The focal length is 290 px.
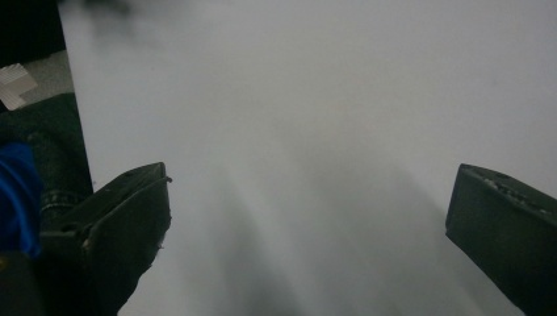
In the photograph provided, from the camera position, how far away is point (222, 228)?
15.0 centimetres

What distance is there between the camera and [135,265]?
0.070m

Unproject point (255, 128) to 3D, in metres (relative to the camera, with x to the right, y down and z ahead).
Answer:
(-0.015, -0.019, 0.189)

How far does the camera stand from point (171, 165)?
0.177 metres

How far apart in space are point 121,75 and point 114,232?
0.212 metres

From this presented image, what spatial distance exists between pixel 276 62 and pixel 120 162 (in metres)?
0.134

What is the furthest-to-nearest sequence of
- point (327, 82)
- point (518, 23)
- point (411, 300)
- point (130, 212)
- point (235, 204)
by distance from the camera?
point (518, 23), point (327, 82), point (235, 204), point (411, 300), point (130, 212)

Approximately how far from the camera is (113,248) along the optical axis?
0.062 metres

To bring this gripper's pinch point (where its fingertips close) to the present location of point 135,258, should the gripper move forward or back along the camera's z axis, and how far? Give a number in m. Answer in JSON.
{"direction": "back", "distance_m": 0.043}

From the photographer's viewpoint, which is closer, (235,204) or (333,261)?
(333,261)

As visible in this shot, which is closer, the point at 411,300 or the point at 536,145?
the point at 411,300

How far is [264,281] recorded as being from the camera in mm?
134

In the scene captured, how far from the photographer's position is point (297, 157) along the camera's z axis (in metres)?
0.172

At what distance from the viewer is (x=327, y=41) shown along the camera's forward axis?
0.237 metres

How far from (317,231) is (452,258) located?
0.208ft

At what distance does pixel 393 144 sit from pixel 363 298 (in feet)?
0.295

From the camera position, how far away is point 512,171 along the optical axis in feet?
0.507

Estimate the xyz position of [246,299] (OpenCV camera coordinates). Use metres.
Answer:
(-0.014, 0.064, 0.130)

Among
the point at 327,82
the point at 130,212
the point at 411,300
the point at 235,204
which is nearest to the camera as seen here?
the point at 130,212

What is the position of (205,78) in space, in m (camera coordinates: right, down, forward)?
(-0.056, -0.062, 0.222)

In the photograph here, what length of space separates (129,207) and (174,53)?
0.212m

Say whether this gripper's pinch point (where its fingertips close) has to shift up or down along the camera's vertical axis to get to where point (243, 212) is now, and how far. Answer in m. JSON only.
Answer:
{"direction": "down", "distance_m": 0.023}

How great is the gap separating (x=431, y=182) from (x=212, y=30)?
8.69 inches

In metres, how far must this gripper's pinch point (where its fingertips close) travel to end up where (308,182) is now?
0.051

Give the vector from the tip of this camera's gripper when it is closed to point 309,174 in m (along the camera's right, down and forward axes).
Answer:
(0.009, 0.003, 0.053)

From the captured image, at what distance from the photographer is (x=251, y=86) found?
21.3 centimetres

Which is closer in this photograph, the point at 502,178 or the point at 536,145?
the point at 502,178
